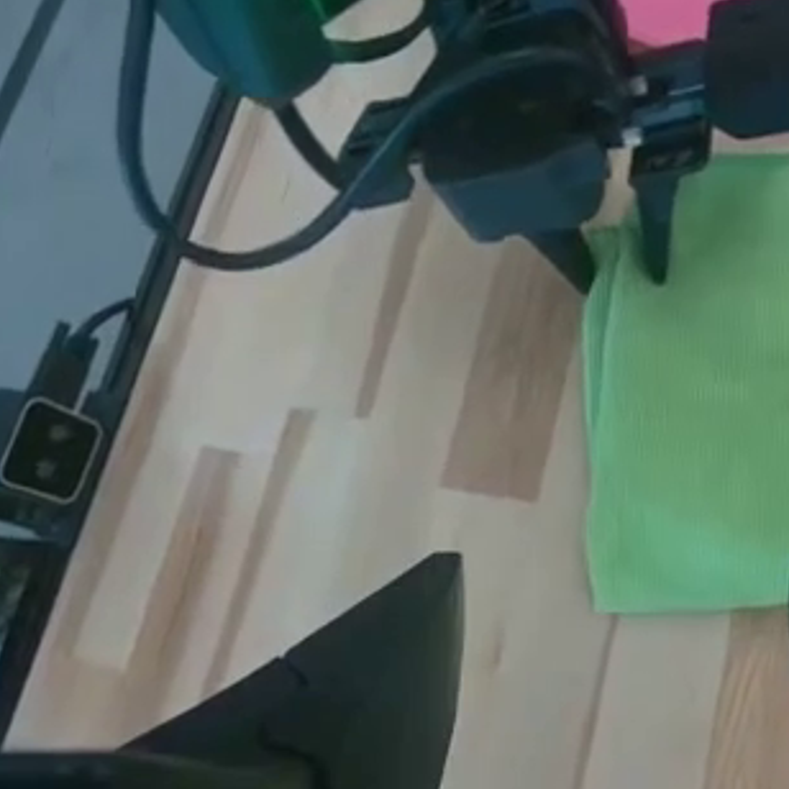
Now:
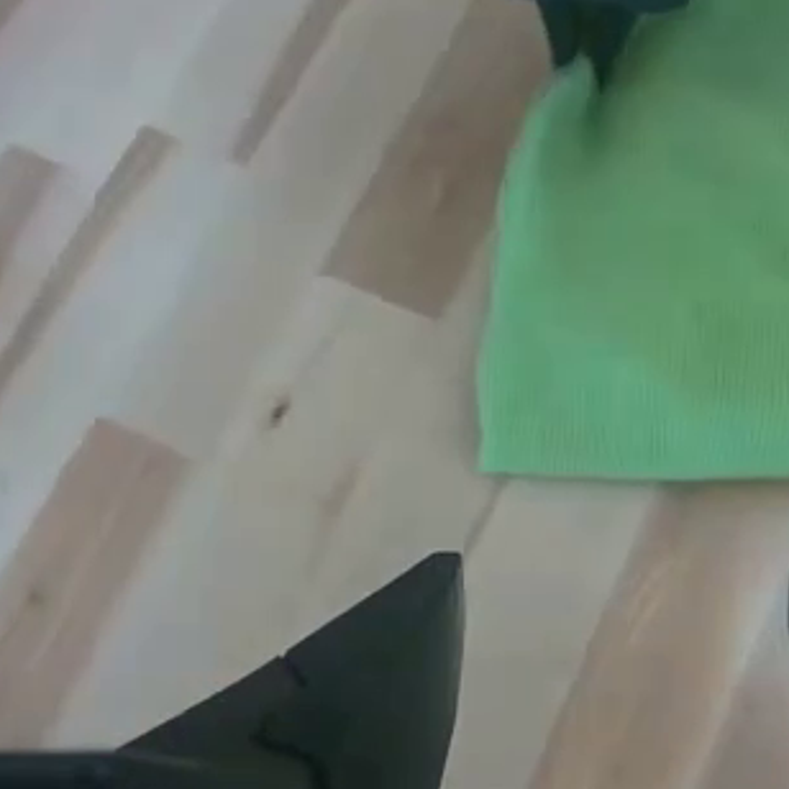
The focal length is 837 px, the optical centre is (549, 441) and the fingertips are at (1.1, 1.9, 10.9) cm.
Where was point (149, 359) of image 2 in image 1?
[334, 581]
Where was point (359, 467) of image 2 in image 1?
[504, 630]
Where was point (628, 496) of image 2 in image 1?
[714, 623]
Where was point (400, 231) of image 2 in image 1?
[491, 443]
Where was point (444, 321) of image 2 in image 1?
[540, 504]
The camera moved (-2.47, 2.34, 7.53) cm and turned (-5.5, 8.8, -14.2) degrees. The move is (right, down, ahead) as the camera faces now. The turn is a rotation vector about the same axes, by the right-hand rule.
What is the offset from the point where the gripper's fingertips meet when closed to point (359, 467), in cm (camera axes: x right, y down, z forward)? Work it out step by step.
Match in image 1: (504, 630)
Lens distortion: small
Corrected for the turn = (504, 630) rotated by (5.5, -8.8, 14.2) degrees = (340, 518)
Disparity in y = 518 - 467 = 51 px
Pixels from centre = 518 - 441 = 77 px
Depth = (focal length * move down - pixels from centre * move ahead) / disparity = (837 * 2.34 - 77 * 7.53) / 51 = (1958.58 - 579.81) / 51 = 1378.77 / 51 = 27.0 cm
Right of the camera = (x - centre x) * depth / focal length = (359 - 549) * 27.0 / 837 = -6.1 cm
Down from the camera = (y - centre y) * depth / focal length = (467 - 441) * 27.0 / 837 = 0.8 cm
From the fingertips = (right, down, depth) - fingertips = (-6.1, 0.8, 27.0) - (1.1, 1.9, 10.9) = (-7.2, -1.1, 16.1) cm
If I closed now, would that point be between the fingertips? no
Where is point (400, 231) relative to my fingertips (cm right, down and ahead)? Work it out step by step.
Match in image 1: (491, 443)
Lens distortion: small
Corrected for the turn = (491, 443) rotated by (5.5, -8.8, 14.2) degrees = (371, 331)
Disparity in y = 331 - 231 = 100 px
Pixels from centre = 331 - 441 = -110 px
Depth = (focal length * move down - pixels from centre * move ahead) / disparity = (837 * 2.34 - (-110) * 7.53) / 100 = (1958.58 - (-828.3)) / 100 = 2786.88 / 100 = 27.9 cm
Right of the camera = (x - centre x) * depth / focal length = (400 - 549) * 27.9 / 837 = -5.0 cm
Down from the camera = (y - centre y) * depth / focal length = (231 - 441) * 27.9 / 837 = -7.0 cm
From the fingertips = (right, down, depth) - fingertips = (-5.0, -7.0, 27.9) - (1.1, 1.9, 10.9) = (-6.1, -8.9, 17.0) cm
If I closed now, would that point be between the fingertips? no
